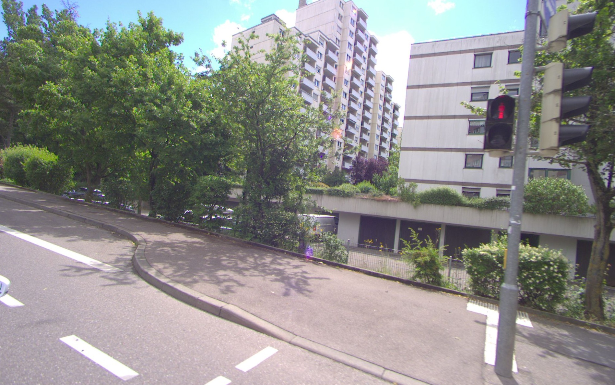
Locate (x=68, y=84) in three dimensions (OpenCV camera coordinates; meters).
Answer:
(-8.60, -3.74, 11.66)

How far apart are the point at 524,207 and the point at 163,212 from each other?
10.6 meters

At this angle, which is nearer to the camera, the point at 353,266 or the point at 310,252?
the point at 310,252

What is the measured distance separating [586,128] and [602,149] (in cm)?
313

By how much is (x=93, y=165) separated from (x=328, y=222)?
48.6 ft

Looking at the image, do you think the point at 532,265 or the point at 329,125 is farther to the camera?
the point at 329,125

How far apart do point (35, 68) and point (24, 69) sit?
347 mm

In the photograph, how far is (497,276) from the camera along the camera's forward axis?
5.71m

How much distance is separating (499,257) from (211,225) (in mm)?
7660

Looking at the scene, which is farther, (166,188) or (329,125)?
(166,188)

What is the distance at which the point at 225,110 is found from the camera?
899 centimetres

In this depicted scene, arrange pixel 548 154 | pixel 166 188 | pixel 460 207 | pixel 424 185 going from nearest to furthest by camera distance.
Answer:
pixel 548 154 < pixel 166 188 < pixel 460 207 < pixel 424 185

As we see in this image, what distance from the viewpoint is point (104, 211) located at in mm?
11838

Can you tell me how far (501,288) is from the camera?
5692mm

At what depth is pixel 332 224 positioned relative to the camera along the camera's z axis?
24.1 m

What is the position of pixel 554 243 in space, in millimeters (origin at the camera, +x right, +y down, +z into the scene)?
(13463, 2700, 17242)

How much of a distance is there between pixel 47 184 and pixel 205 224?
39.7 feet

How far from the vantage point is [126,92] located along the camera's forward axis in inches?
407

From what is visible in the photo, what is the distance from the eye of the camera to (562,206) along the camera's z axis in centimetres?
1602

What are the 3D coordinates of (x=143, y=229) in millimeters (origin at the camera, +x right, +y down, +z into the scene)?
(-4513, 989, 8833)

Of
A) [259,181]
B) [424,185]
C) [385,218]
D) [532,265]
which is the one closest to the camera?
[532,265]

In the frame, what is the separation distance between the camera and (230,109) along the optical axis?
8.22 m

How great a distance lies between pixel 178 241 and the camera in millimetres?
7849
